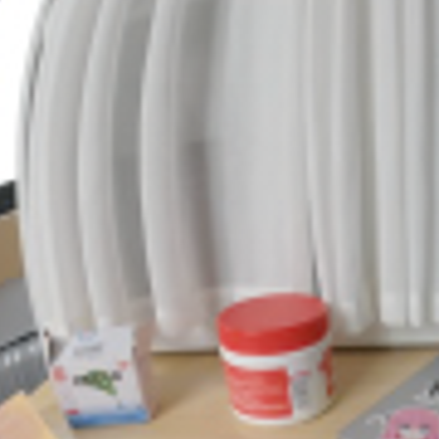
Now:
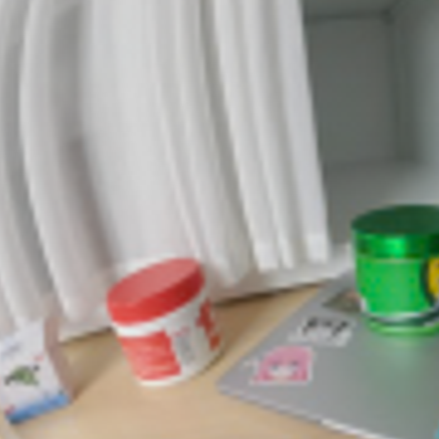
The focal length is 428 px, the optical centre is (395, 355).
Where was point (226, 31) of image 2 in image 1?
[385, 66]
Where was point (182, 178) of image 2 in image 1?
[322, 211]
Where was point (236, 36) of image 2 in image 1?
[395, 73]
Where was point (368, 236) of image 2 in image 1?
out of view
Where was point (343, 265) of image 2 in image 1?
out of view
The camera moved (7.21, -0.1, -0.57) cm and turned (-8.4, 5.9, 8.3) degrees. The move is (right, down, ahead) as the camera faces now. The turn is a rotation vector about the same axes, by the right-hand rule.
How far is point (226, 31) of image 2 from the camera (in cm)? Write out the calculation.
In image 1: (385, 66)
Lens distortion: too large to triangulate
Estimated depth ≈ 27.3 cm
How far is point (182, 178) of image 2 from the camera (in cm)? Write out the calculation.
In image 1: (322, 211)
Lens distortion: too large to triangulate
Estimated depth ≈ 32.2 cm
